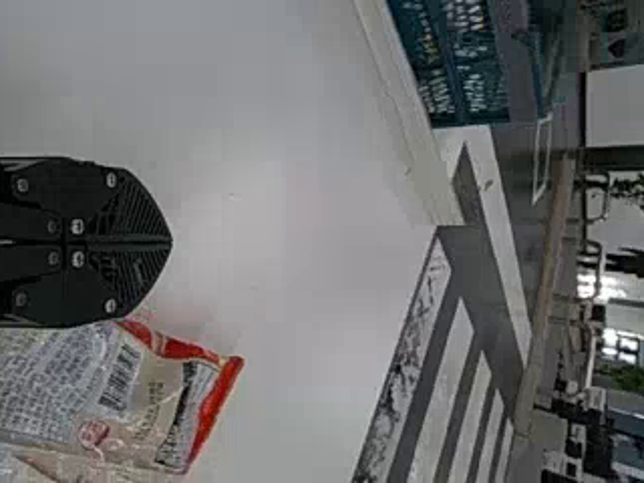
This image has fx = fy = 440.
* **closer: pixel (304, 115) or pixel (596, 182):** pixel (304, 115)
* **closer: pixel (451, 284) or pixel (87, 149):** pixel (87, 149)
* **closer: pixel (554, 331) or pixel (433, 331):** pixel (433, 331)
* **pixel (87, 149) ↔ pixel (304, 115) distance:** 0.2 meters
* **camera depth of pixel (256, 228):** 0.4 meters
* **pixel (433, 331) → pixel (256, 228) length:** 2.8 meters
